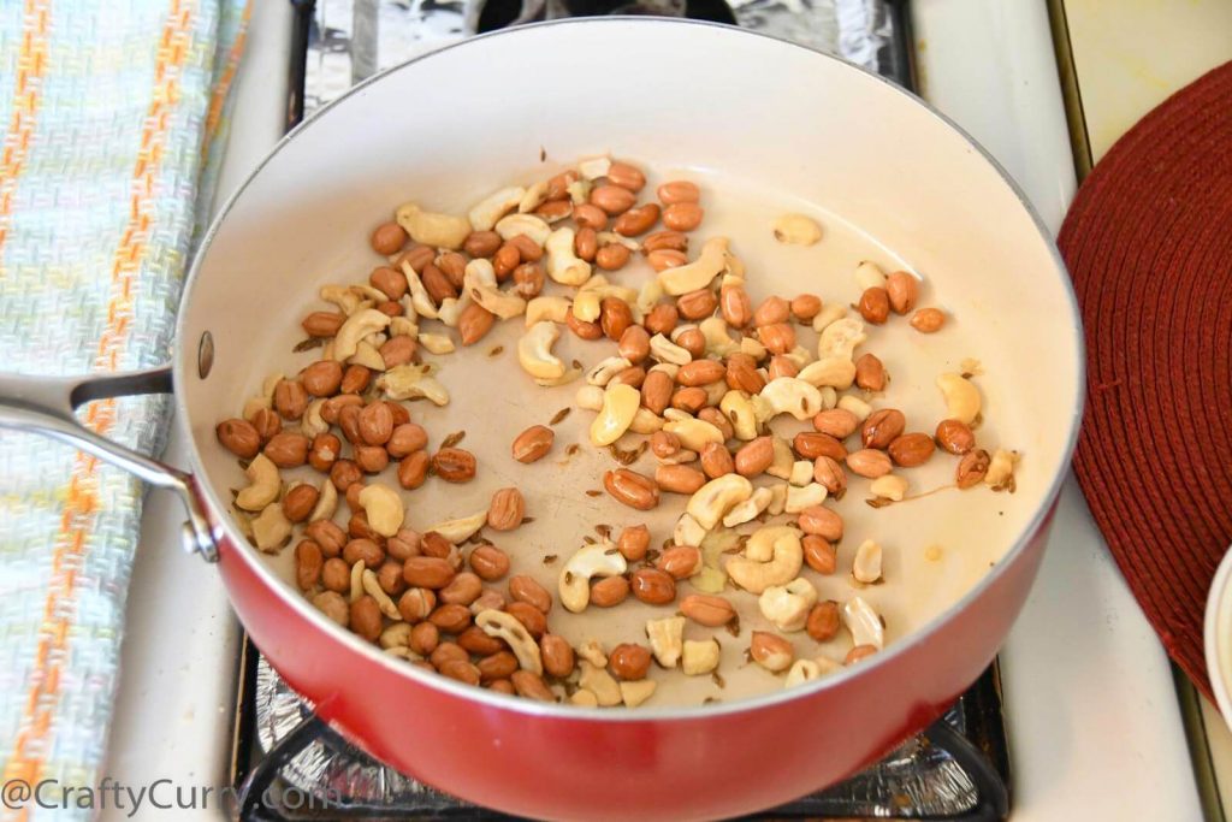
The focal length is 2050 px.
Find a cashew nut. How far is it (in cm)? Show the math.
Pixel: (768, 559)
Edge pixels: (734, 581), (799, 537)
Size in the image = √((799 - 734)² + (581 - 537)²) = 78 px
Actual size ≈ 2.3 cm
Distance from the camera = focal length × actual size / size in the image = 2050 × 2.3 / 78 = 60.4 cm
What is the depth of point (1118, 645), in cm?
60.1
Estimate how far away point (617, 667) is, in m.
0.58
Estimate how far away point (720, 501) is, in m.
0.61
